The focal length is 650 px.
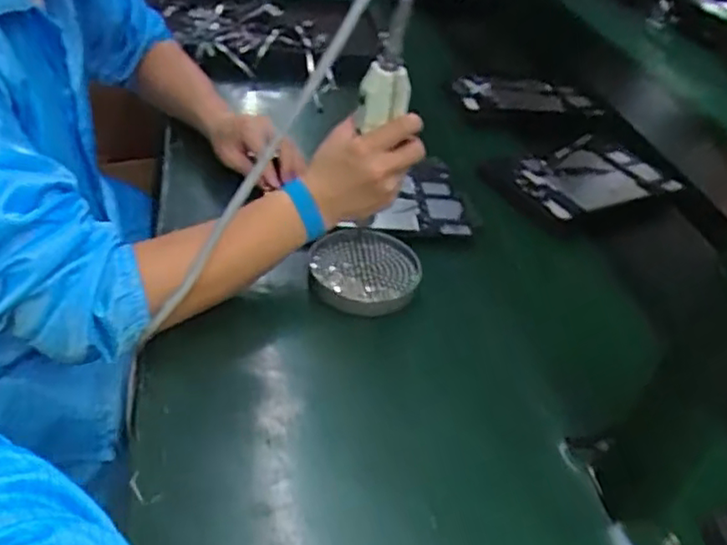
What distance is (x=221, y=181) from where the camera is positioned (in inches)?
33.89

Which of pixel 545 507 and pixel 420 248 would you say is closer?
pixel 545 507

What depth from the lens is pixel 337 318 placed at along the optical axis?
2.074 ft

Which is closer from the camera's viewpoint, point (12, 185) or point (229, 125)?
point (12, 185)

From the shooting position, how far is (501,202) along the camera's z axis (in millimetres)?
836

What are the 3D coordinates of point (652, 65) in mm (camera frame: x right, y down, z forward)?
(884, -633, 1988)

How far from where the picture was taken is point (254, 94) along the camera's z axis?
1.043m

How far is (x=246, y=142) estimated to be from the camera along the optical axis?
2.685 feet

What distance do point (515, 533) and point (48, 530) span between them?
1.097ft

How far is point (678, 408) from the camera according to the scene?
0.527 meters

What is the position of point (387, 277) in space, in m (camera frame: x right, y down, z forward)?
(0.025, 0.006, 0.681)

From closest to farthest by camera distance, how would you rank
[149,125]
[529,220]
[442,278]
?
[442,278] < [529,220] < [149,125]

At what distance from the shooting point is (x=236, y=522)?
0.457m

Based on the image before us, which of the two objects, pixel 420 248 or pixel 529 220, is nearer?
pixel 420 248

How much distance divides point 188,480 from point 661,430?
37.3 cm

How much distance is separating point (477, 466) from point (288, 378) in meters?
0.174

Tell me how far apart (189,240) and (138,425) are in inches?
6.30

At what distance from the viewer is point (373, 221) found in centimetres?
74.3

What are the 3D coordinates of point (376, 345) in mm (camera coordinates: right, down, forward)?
(12, 67, 597)

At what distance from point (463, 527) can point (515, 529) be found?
0.127 feet

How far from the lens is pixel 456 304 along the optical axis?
654 mm

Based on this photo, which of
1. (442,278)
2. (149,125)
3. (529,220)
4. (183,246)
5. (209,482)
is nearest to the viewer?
(209,482)

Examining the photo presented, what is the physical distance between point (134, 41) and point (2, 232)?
1.809ft
